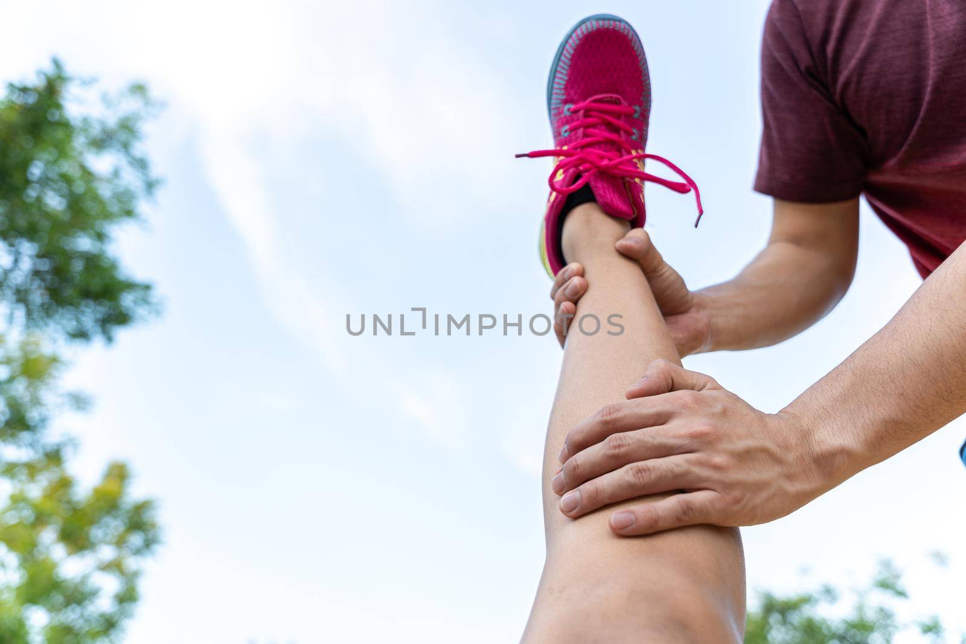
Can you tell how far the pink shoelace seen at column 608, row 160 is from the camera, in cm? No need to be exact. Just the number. 77
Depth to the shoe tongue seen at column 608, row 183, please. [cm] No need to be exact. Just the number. 77
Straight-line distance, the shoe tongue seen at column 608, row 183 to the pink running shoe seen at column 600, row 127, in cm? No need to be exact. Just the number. 8
